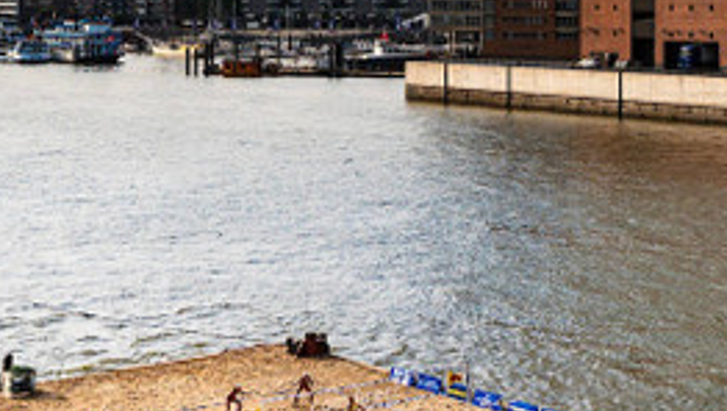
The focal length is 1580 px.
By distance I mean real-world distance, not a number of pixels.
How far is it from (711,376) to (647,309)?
10696mm

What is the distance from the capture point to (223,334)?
58.3 m

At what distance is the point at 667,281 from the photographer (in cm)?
6877

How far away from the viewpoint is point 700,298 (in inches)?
2570

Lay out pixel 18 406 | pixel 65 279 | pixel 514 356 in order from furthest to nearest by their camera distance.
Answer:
pixel 65 279 > pixel 514 356 > pixel 18 406

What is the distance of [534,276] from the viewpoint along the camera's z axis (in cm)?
7053

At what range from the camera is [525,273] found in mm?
71259

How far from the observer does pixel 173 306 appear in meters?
63.2

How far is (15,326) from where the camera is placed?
2345 inches

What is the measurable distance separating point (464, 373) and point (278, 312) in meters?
12.1

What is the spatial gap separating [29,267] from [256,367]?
2437cm

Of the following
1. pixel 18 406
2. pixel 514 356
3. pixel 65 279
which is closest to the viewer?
pixel 18 406

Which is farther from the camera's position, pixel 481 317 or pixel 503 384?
pixel 481 317

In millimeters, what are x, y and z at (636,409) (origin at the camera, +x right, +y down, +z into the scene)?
(8120, 6098, 48118)

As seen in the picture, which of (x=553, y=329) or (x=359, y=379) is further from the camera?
(x=553, y=329)

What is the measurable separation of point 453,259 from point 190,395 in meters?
29.3

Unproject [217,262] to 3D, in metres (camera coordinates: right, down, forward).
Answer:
(-6.83, 2.67, 73.80)

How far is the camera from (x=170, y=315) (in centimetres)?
6162

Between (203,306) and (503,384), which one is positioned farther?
(203,306)

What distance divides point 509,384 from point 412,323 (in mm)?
9838

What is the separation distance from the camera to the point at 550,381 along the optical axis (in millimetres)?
51596

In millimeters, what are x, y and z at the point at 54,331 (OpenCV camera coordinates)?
(-11593, 4747, 58521)

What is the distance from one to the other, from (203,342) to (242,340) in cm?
149
